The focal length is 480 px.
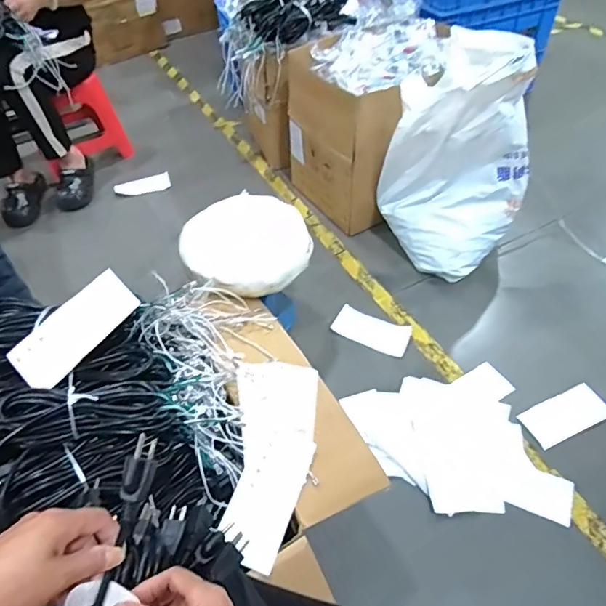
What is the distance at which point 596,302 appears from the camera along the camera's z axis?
50.17 inches

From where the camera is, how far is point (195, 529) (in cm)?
50.8

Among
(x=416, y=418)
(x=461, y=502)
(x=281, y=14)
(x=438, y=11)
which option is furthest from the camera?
(x=438, y=11)

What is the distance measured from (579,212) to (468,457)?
945 mm

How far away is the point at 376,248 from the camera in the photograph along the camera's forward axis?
1509mm

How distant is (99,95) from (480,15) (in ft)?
4.677

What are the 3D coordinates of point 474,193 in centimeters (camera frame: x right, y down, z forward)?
(45.7, -29.1, 126.3)

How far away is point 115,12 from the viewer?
239.4cm

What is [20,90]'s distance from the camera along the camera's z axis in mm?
1393

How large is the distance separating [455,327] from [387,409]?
0.320m

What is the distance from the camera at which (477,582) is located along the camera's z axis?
790 millimetres

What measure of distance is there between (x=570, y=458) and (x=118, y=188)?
5.314 ft

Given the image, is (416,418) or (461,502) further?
(416,418)

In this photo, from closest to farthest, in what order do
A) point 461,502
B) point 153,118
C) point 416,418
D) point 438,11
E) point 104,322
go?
point 104,322 < point 461,502 < point 416,418 < point 438,11 < point 153,118

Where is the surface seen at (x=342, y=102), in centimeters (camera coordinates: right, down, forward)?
(10.5, -53.2, 125.9)

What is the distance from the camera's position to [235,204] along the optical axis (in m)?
1.137

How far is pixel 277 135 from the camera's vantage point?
1.627 meters

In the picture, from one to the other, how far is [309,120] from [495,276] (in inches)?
27.98

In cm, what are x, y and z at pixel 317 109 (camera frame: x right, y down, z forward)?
(4.3, -56.4, 138.4)

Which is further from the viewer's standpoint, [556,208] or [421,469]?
[556,208]

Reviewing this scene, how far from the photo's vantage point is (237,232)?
3.500 feet

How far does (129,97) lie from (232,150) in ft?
2.115

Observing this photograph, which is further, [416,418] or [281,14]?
[281,14]
